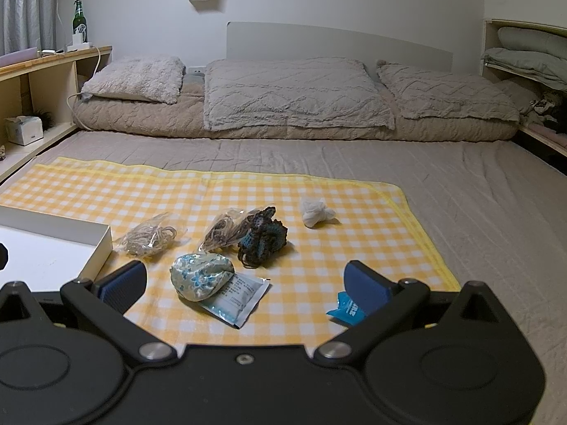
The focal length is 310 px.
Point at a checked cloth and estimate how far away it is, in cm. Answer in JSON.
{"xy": [159, 190], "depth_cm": 70.7}
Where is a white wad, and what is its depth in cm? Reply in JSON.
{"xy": [315, 212], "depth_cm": 57.0}
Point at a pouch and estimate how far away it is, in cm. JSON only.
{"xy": [202, 275], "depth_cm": 39.3}
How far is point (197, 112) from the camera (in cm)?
104.6
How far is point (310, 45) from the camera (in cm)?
126.6
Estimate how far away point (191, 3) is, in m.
1.179
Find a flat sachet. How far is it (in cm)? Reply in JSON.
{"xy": [239, 299], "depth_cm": 39.7}
